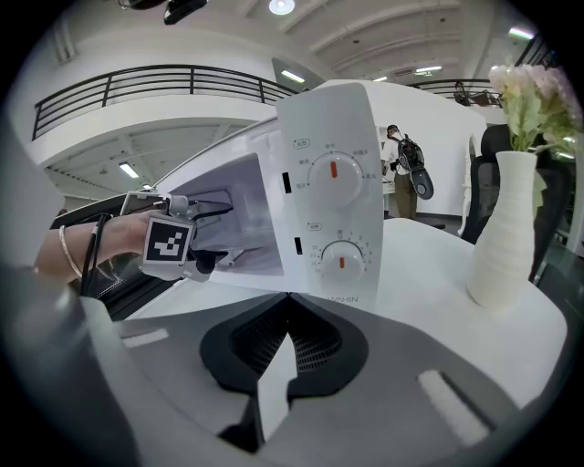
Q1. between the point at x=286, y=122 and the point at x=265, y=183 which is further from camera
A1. point at x=265, y=183

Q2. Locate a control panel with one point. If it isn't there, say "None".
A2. x=333, y=219

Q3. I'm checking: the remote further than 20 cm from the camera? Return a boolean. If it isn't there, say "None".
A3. None

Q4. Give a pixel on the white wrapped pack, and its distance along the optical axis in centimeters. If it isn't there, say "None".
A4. None

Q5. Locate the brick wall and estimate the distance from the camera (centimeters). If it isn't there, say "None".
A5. None

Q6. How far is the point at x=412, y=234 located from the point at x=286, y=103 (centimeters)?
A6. 45.2

